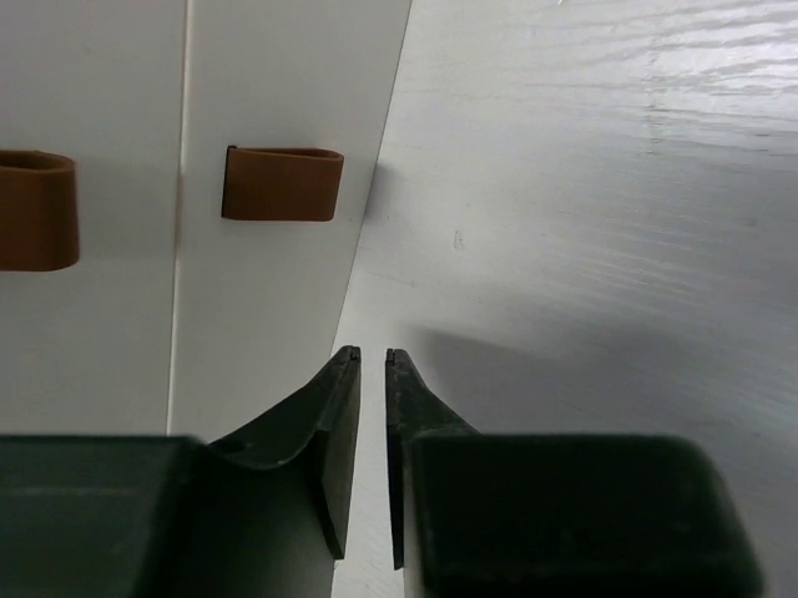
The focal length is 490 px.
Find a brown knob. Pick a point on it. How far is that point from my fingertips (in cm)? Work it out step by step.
Where the fingertips would meet: at (372, 359), depth: about 14.9 cm
Brown knob: at (38, 180), depth: about 8.5 cm
Forward = object depth - fingertip depth = 8.5 - 14.9 = -6.4 cm
Right of the fingertips: about -5.6 cm
Down from the fingertips: about -3.8 cm
Straight-line distance = sqrt(forward^2 + right^2 + down^2) = sqrt((-6.4)^2 + (-5.6)^2 + (-3.8)^2) = 9.3 cm
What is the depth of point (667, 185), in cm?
12.3
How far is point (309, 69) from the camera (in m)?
0.14
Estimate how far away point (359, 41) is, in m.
0.14
